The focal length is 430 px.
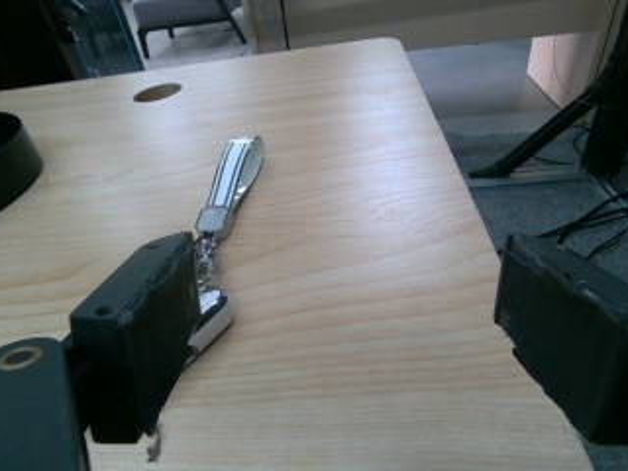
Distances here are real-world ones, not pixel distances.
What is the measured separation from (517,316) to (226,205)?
0.17m

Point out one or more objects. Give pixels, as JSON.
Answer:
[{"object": "key fob", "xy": [214, 285]}]

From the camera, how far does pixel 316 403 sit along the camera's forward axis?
0.473 ft

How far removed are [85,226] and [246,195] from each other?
0.317ft

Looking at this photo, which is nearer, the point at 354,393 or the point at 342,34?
the point at 354,393

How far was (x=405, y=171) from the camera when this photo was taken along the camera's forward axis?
24.9cm

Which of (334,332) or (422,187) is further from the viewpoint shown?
(422,187)

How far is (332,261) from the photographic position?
0.647ft

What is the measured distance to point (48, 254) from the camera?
234mm

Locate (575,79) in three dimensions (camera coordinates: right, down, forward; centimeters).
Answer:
(98.5, -58.7, 159.3)

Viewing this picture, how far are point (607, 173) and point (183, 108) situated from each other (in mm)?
1394

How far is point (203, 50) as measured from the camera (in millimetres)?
3177

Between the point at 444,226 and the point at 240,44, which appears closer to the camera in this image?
the point at 444,226

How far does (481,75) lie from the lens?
2.12 m

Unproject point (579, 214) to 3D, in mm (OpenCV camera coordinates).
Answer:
(754, -58, 1204)

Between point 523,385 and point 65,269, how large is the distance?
216 mm

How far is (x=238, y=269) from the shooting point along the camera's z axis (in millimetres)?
202

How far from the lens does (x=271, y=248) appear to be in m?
0.21
